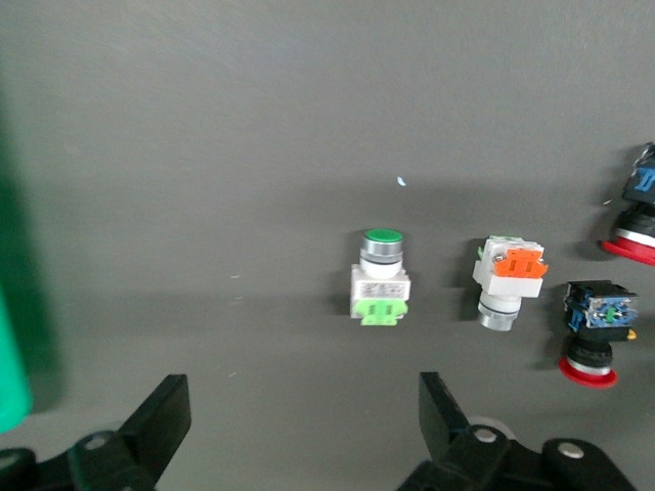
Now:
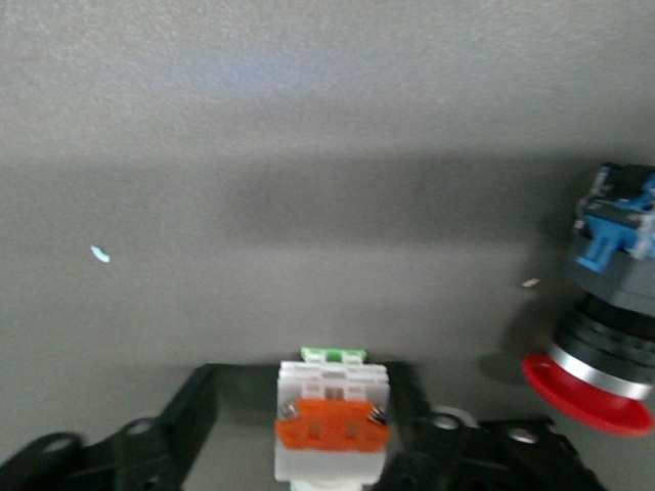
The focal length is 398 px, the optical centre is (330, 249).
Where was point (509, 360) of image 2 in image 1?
[591, 245]
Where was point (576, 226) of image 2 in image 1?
[633, 173]
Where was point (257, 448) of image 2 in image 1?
[452, 296]
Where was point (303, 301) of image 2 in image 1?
[496, 209]
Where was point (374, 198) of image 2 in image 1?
[540, 156]
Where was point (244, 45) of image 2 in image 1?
[496, 82]
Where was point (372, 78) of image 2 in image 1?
[549, 99]
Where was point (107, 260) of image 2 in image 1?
[404, 184]
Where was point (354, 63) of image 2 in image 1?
[543, 93]
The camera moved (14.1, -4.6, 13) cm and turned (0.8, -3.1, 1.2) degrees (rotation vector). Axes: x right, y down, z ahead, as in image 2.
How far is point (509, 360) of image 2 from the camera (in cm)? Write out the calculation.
In image 1: (591, 245)
Lens distortion: small
With the camera's turn undone = (591, 245) rotated by (-0.8, 3.1, -1.2) degrees = (623, 245)
Parallax in y = 245 - 360 = -115 px
Pixels from centre = 245 - 249 = -4 px
Depth = (focal length * move down - pixels from centre * move ahead) / parallax = (398 * (-4.6) - (-4) * 13) / (-115) = (-1830.8 - (-52)) / (-115) = -1778.8 / (-115) = 15.5 cm
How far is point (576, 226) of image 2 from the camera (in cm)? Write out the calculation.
In image 1: (633, 173)
Lens distortion: small
With the camera's turn undone = (633, 173) rotated by (-0.8, 3.1, -1.2) degrees = (666, 169)
Parallax in x = 666 - 576 = 90 px
Pixels from centre = 666 - 330 = 336 px
Depth = (focal length * move right - pixels from centre * move ahead) / parallax = (398 * 14.1 - 336 * 13) / 90 = (5611.8 - 4368) / 90 = 1243.8 / 90 = 13.8 cm
